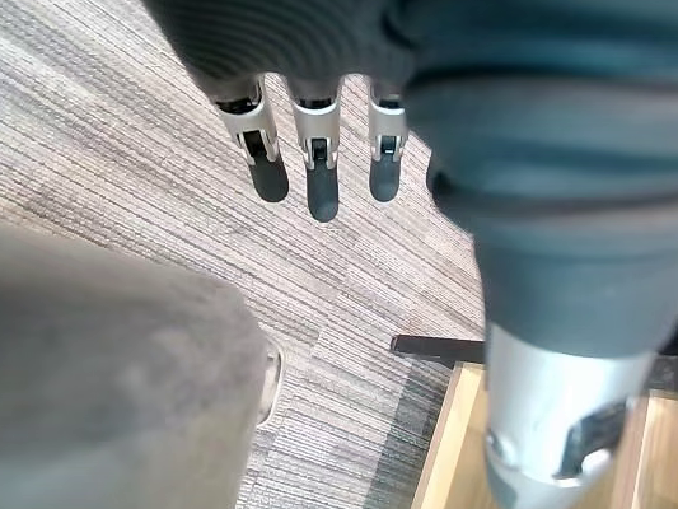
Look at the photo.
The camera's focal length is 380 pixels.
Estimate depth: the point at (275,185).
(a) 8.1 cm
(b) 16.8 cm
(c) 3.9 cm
(b) 16.8 cm
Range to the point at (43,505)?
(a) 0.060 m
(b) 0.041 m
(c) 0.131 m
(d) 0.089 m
(d) 0.089 m
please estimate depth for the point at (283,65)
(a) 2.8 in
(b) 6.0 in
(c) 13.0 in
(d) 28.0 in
(a) 2.8 in
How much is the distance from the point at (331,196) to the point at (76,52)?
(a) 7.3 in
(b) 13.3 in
(b) 13.3 in
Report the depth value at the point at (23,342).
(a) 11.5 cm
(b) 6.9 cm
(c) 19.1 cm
(a) 11.5 cm
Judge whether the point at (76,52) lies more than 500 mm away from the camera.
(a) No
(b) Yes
(a) No
